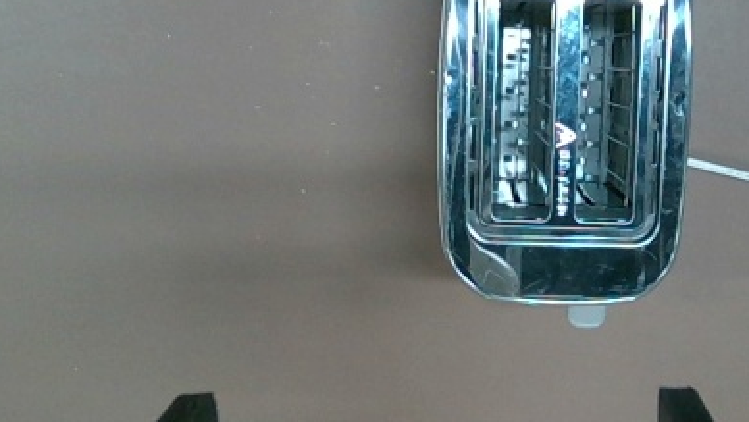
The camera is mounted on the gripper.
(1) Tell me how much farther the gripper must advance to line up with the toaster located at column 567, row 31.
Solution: 30.3 centimeters.
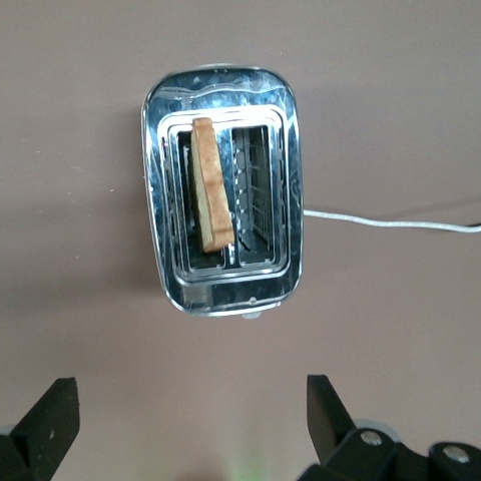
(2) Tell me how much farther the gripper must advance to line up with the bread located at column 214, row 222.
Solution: 17.6 centimeters.
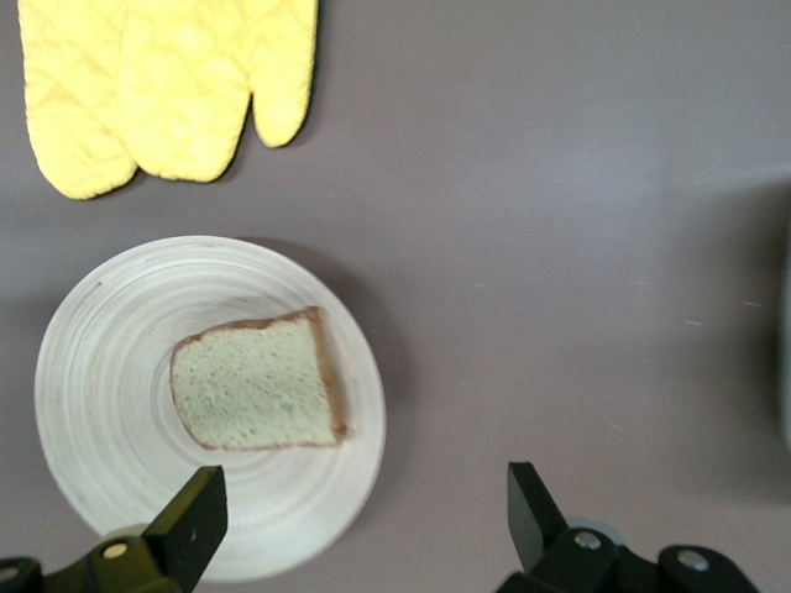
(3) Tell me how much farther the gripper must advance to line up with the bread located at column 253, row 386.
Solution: 23.0 centimeters.
